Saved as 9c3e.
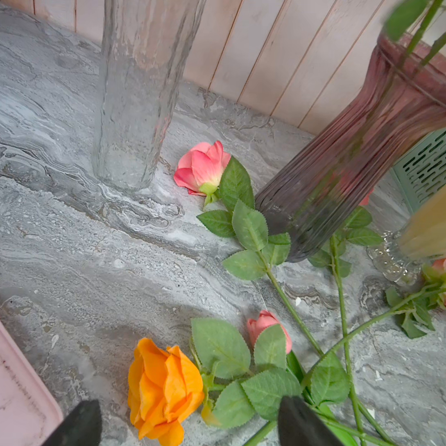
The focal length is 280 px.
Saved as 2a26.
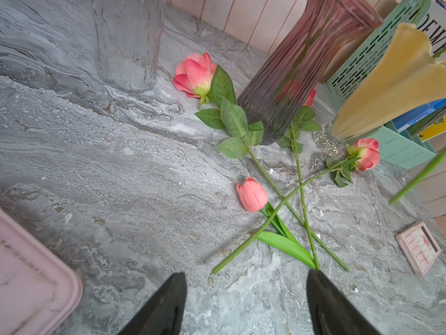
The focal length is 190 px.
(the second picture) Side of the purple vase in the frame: right.
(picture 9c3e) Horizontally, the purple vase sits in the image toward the right.
